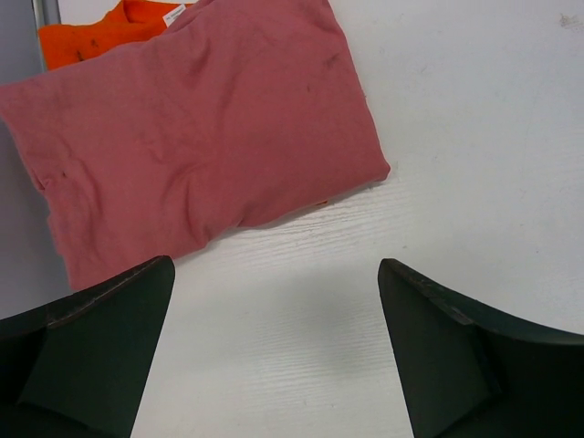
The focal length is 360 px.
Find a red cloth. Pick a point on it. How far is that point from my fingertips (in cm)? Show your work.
Where the fingertips would meet: at (275, 265), depth ≈ 14.9 cm
Red cloth: at (225, 122), depth ≈ 31.2 cm
Ahead = object depth - fingertip depth = 31.2 - 14.9 = 16.3 cm
Right of the fingertips ≈ -4.9 cm
Down from the fingertips ≈ -10.6 cm
Distance = √(ahead² + right² + down²) = √(16.3² + (-4.9)² + (-10.6)²) = 20.1 cm
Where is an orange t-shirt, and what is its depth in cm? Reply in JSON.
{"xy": [134, 20], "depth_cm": 35.4}
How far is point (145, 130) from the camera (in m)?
0.304
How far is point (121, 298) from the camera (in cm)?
10.6
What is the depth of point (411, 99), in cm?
32.8
